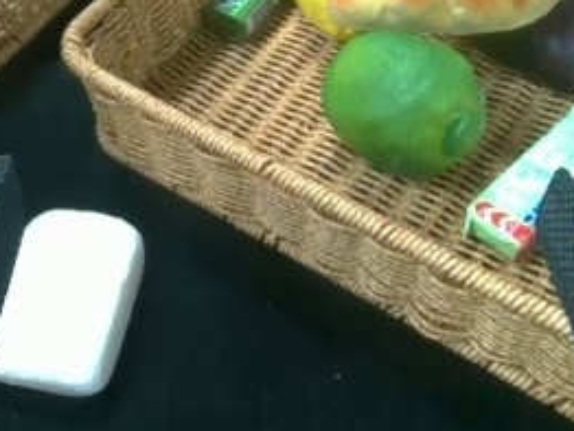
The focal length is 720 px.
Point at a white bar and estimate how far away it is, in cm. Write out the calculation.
Pixel: (69, 298)
Edges: (44, 390), (94, 213)
Size in the image = sqrt((94 - 44)**2 + (390 - 213)**2) = 184 px
Real size ~ 8.6 cm
Distance = focal length * real size / size in the image = 720 * 8.6 / 184 = 33.7 cm
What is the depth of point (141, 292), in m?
0.346
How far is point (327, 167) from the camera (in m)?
0.368
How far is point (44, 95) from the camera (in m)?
0.421
